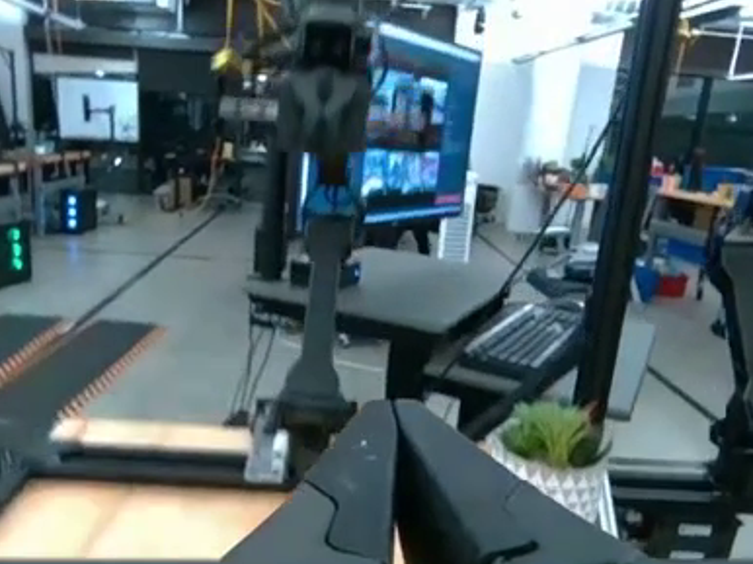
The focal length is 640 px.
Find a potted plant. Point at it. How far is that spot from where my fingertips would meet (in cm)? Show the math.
Where the fingertips would meet: at (399, 433), depth ≈ 11.0 cm
Potted plant: at (551, 445), depth ≈ 73.2 cm
Forward = object depth − fingertip depth = 73.2 − 11.0 = 62.2 cm
Right of the fingertips ≈ 23.4 cm
Down from the fingertips ≈ 12.4 cm
Total distance = √(forward² + right² + down²) = √(62.2² + 23.4² + 12.4²) = 67.6 cm
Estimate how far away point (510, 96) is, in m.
5.72
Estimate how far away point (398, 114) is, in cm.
140.9
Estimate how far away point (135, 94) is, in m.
6.00
